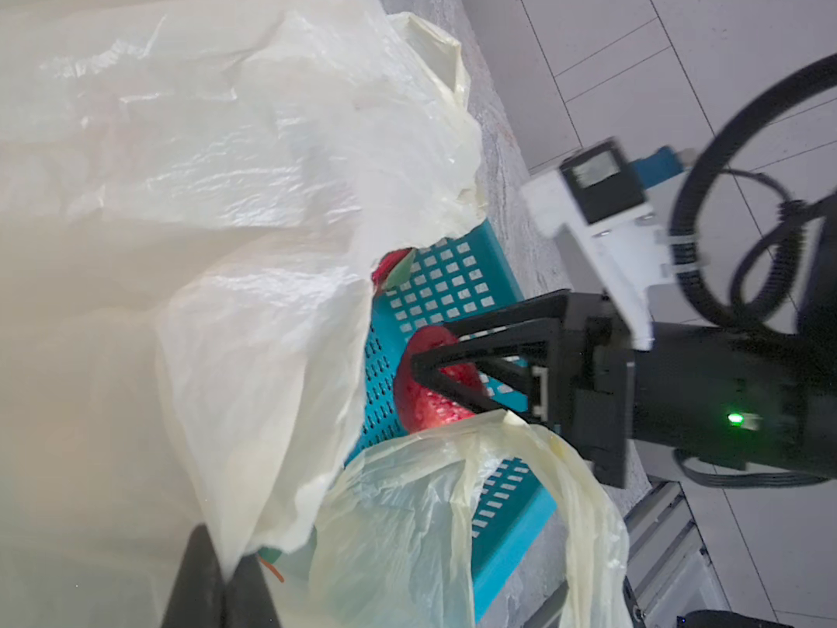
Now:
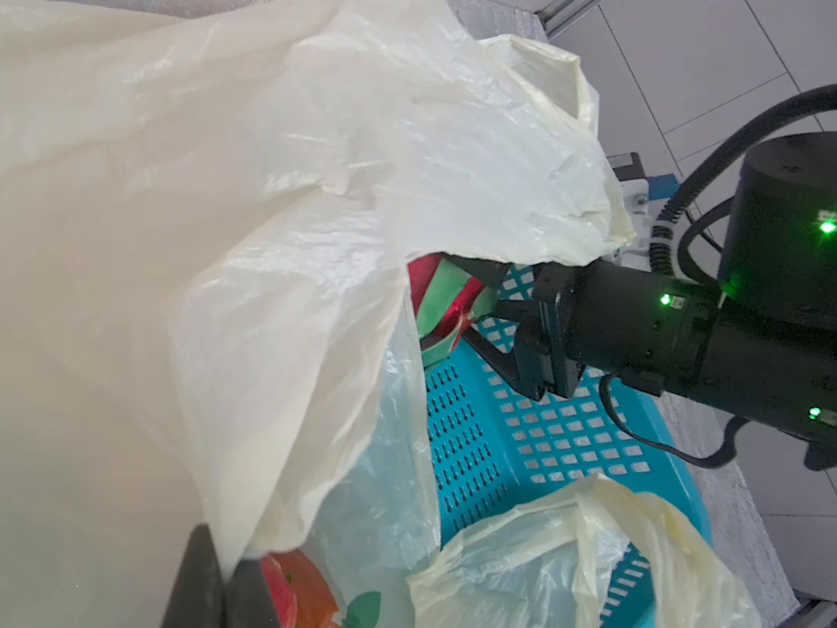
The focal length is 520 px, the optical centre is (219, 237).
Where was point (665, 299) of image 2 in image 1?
moved
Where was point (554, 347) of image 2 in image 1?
moved
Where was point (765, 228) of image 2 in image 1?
moved
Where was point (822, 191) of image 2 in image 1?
moved
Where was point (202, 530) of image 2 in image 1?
on the gripper
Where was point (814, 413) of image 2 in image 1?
moved
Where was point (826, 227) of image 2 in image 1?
moved
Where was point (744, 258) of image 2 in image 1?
moved
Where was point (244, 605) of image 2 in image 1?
on the gripper
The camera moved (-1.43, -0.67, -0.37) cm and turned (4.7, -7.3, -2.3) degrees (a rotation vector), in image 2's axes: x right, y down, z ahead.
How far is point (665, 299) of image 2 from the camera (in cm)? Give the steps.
Match in image 1: it moved, so can't triangulate
Estimated depth ≈ 24.3 cm
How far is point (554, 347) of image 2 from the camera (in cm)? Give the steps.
Match in image 1: it moved, so can't triangulate
Estimated depth ≈ 26.9 cm
